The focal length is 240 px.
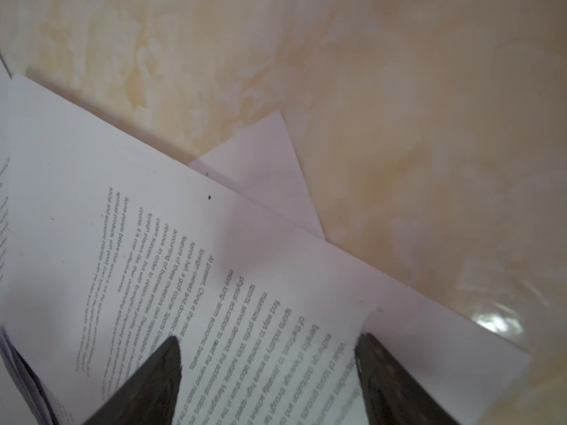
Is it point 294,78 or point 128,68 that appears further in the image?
point 128,68

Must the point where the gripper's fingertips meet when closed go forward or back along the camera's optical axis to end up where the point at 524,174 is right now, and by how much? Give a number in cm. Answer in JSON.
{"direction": "back", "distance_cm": 2.2}

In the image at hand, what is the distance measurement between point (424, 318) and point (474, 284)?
1.8 centimetres

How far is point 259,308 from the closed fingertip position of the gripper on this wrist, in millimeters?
17

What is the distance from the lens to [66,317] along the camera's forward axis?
0.524 ft

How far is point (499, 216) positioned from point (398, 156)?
3.3 cm

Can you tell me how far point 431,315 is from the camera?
0.084 metres

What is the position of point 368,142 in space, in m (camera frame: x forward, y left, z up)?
(0.084, -0.029, 0.023)

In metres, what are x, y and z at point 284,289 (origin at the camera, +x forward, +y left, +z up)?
(0.101, 0.000, -0.031)

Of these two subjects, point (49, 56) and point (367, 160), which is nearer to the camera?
point (367, 160)

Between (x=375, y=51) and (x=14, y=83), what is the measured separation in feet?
0.726

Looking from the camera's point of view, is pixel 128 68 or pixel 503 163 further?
pixel 128 68

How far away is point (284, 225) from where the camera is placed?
3.82 inches

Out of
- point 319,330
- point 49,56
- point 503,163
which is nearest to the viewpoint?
point 503,163

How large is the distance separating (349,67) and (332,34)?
12 mm

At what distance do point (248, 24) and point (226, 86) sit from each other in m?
0.023

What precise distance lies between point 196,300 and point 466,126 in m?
0.126

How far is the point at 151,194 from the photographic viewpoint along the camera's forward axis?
0.119 m

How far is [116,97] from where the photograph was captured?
4.67 inches

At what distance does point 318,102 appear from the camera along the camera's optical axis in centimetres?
8.8

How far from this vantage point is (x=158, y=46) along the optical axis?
0.107 metres

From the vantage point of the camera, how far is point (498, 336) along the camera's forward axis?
0.079 metres

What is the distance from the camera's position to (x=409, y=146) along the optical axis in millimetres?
80

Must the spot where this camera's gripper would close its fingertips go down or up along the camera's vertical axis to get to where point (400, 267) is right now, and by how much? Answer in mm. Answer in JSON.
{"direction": "up", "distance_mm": 33}

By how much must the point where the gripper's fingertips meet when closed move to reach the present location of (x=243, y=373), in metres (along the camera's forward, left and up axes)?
(0.020, 0.012, -0.022)

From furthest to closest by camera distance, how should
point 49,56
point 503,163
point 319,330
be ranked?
point 49,56 → point 319,330 → point 503,163

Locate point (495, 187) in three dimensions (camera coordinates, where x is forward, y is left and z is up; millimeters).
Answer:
(74, -62, 7)
